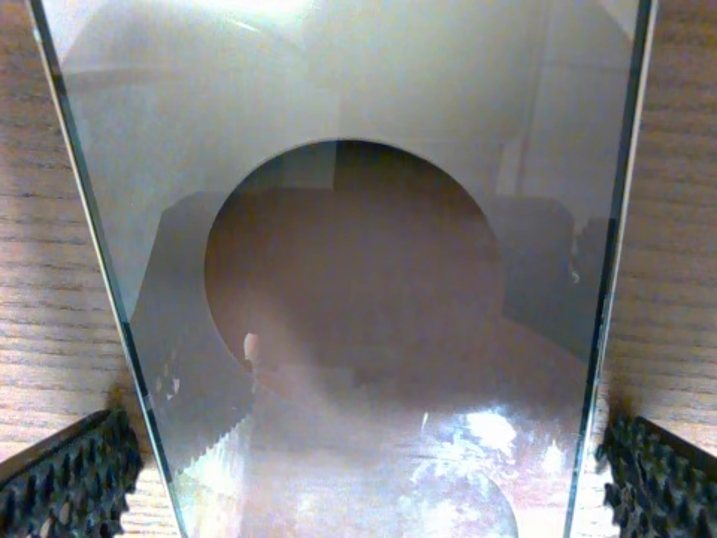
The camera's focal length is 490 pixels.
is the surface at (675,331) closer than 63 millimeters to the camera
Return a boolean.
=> false
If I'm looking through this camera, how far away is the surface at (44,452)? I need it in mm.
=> approximately 75 millimeters
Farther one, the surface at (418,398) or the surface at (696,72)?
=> the surface at (418,398)
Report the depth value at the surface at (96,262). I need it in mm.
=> approximately 87 millimeters
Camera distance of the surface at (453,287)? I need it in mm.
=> approximately 82 millimeters
